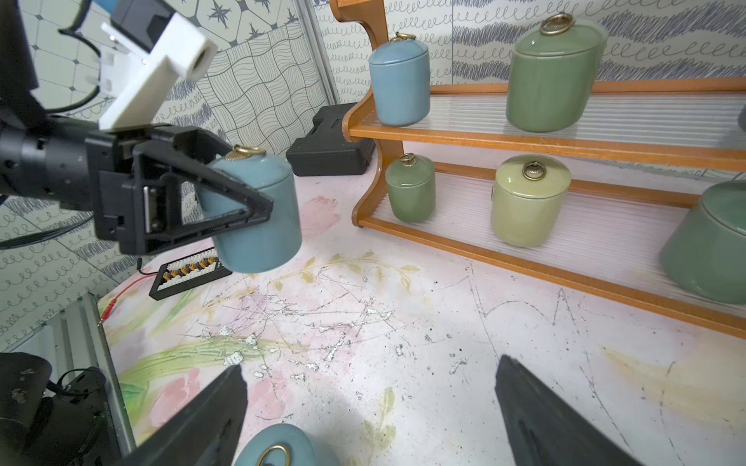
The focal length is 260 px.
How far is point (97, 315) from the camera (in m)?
0.475
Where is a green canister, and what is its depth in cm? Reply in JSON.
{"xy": [410, 172], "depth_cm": 37.8}
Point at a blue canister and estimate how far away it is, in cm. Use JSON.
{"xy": [400, 60], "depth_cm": 29.8}
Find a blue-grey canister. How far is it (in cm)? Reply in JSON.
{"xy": [281, 445], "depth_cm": 20.1}
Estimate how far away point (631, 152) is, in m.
0.227
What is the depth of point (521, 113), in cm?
27.6
